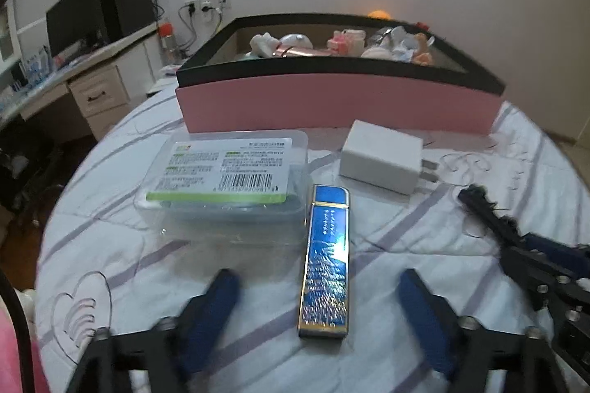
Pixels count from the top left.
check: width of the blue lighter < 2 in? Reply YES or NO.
YES
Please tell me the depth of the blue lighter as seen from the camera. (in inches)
4.2 in
